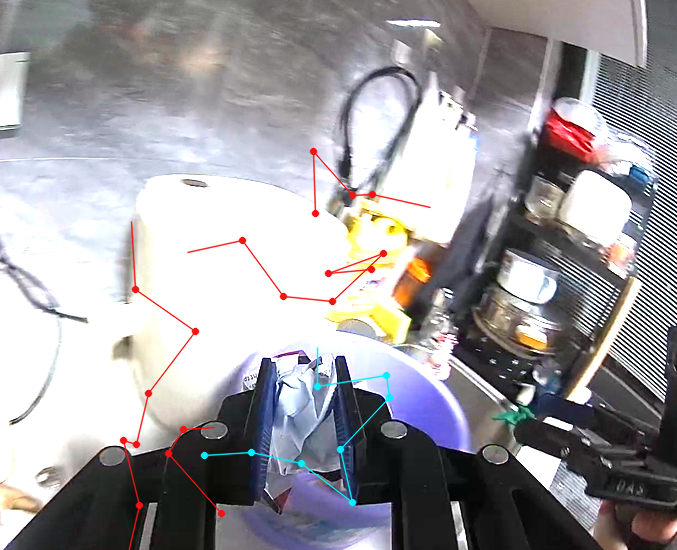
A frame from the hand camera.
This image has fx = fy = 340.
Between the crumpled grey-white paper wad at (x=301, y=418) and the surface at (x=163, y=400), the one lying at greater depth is the surface at (x=163, y=400).
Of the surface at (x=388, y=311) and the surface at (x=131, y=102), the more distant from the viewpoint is the surface at (x=388, y=311).
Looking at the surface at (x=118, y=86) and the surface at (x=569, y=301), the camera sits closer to the surface at (x=118, y=86).
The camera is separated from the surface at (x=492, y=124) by 68.9 cm.
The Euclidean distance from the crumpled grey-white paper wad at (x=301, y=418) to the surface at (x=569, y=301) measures 88.0 cm.
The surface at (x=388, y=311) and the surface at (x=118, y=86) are 60.7 cm apart.
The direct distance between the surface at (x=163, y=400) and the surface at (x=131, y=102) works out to 34.3 cm.
